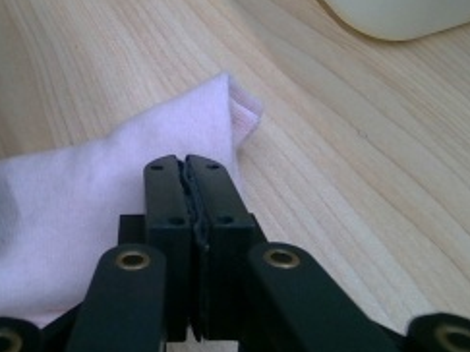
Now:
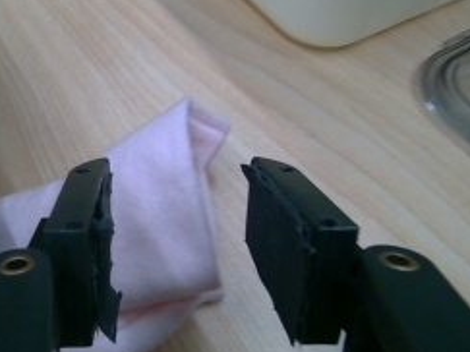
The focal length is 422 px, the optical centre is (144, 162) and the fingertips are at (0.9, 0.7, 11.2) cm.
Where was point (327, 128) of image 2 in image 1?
[381, 130]
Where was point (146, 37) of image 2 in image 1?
[185, 5]
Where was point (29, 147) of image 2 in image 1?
[46, 111]
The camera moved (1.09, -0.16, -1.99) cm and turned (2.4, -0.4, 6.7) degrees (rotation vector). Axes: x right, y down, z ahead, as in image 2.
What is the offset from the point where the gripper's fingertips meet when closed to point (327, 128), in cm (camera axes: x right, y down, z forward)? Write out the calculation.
Same point in image 1: (381, 130)
Lens distortion: small
Without the rotation = (381, 130) rotated by (-2.4, 0.4, -6.7) degrees = (380, 120)
Disparity in x = 380 - 327 = 53 px
Pixels from centre = 380 - 144 = 236 px
Depth = (focal length * move right - pixels from centre * move ahead) / disparity = (422 * 1.09 - 236 * (-1.99)) / 53 = (459.98 - (-469.64)) / 53 = 929.62 / 53 = 17.5 cm
Right of the camera = (x - centre x) * depth / focal length = (327 - 144) * 17.5 / 422 = 7.6 cm
Down from the camera = (y - centre y) * depth / focal length = (128 - 162) * 17.5 / 422 = -1.4 cm
From the fingertips = (right, down, depth) - fingertips = (7.6, -1.4, 17.5) - (0.9, 0.7, 11.2) = (6.7, -2.1, 6.3) cm
Between the fingers? no
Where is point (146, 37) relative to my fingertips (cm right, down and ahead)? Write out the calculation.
Same point in image 1: (185, 5)
Lens distortion: small
Without the rotation = (185, 5) rotated by (-2.4, 0.4, -6.7) degrees = (170, 21)
Disparity in x = 170 - 146 = 24 px
Pixels from centre = 170 - 144 = 26 px
Depth = (focal length * move right - pixels from centre * move ahead) / disparity = (422 * 1.09 - 26 * (-1.99)) / 24 = (459.98 - (-51.74)) / 24 = 511.72 / 24 = 21.3 cm
Right of the camera = (x - centre x) * depth / focal length = (146 - 144) * 21.3 / 422 = 0.1 cm
Down from the camera = (y - centre y) * depth / focal length = (37 - 162) * 21.3 / 422 = -6.3 cm
From the fingertips = (right, down, depth) - fingertips = (0.1, -6.3, 21.3) - (0.9, 0.7, 11.2) = (-0.8, -7.0, 10.1) cm
Between the fingers? no
